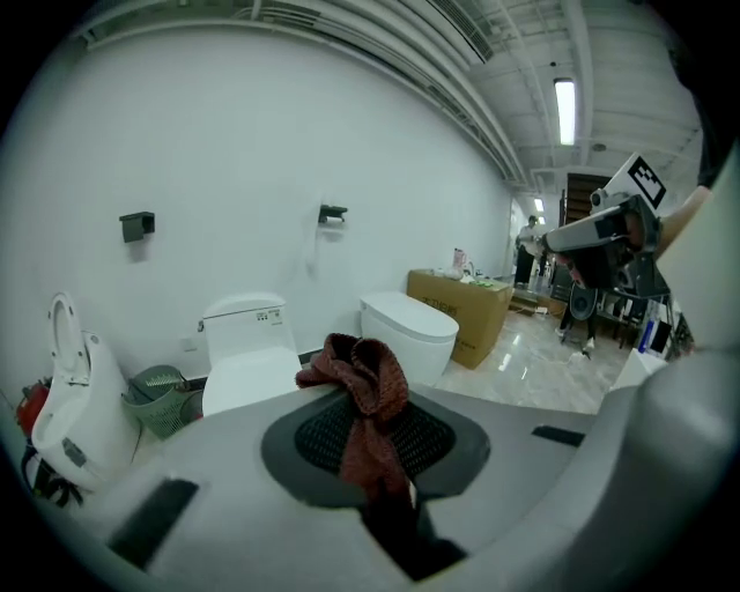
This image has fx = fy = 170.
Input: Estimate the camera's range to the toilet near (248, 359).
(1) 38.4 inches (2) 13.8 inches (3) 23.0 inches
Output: (3) 23.0 inches
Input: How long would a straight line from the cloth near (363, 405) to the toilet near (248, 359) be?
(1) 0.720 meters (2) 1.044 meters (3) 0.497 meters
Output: (1) 0.720 meters
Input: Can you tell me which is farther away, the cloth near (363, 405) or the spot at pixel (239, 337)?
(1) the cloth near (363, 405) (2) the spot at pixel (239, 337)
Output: (2) the spot at pixel (239, 337)
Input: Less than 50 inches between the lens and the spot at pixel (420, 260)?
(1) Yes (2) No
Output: (2) No
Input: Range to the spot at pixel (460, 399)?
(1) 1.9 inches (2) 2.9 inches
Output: (2) 2.9 inches
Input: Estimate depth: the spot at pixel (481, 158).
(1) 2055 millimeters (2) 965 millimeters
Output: (1) 2055 millimeters
